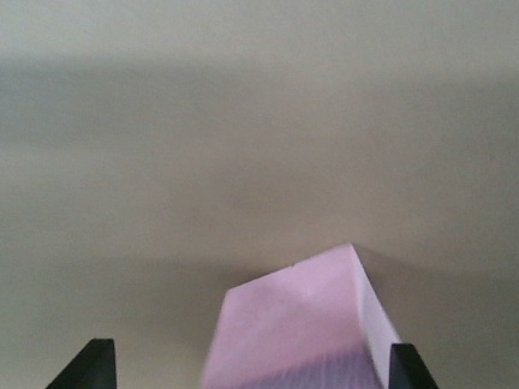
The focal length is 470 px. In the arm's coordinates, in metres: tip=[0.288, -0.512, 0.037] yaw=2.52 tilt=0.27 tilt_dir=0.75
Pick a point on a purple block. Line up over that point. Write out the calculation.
Purple block: at (296, 378)
Spot straight below the gripper: (253, 367)
Error right in the image ≈ 0.016 m
Error up in the image ≈ 0.009 m (as if seen from straight overhead; perspective puts the point's pixel below the landing spot)
Image right, in the arm's axes = (cos(yaw), sin(yaw)) = (cos(2.52), sin(2.52)) = (-0.813, 0.582)
Image up, in the arm's axes = (-sin(yaw), cos(yaw)) = (-0.582, -0.813)
Move = error right * image right + error up * image up = 0.016 * (-0.813, 0.582) + 0.009 * (-0.582, -0.813) = (-0.018, 0.002) m
Goal = tip + move = (0.288, -0.512) + (-0.018, 0.002) = (0.270, -0.510) m
Distance to move = sqrt((-0.018)^2 + 0.002^2) = 0.018 m
Already lined up (within 0.02 m)? 0.018 < 0.02, so yes
